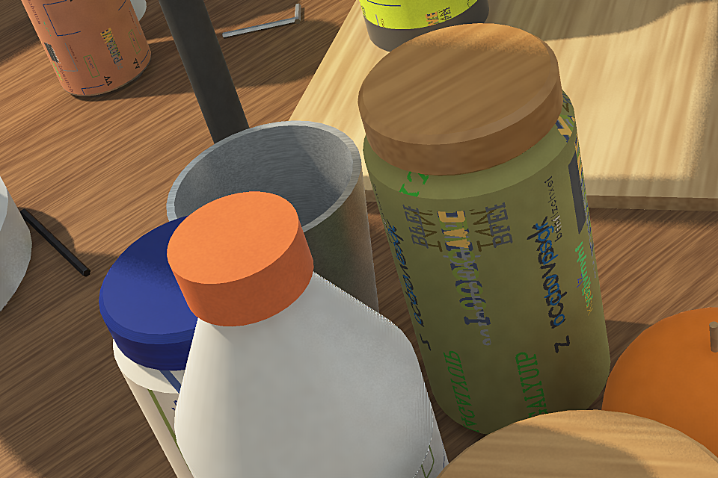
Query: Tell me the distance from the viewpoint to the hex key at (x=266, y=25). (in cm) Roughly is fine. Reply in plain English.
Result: Estimated at 68 cm.
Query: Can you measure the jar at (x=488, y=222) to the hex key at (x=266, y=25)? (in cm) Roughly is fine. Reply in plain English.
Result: Roughly 35 cm.
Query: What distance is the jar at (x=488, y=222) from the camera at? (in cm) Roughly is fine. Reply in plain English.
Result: Roughly 36 cm.
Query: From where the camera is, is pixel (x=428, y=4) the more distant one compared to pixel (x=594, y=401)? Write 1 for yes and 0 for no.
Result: 1
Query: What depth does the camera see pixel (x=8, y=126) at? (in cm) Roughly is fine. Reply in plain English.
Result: 67 cm, roughly.
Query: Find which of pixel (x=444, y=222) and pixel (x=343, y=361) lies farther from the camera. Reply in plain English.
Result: Farther: pixel (x=444, y=222)
